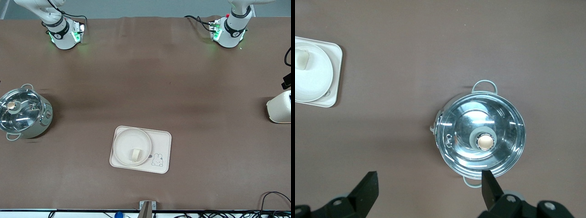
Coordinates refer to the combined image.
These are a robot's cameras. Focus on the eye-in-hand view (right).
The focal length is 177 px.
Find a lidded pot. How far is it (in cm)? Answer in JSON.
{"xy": [482, 136], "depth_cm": 42.9}
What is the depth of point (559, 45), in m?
0.583
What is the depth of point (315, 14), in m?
0.587
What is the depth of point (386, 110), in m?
0.609
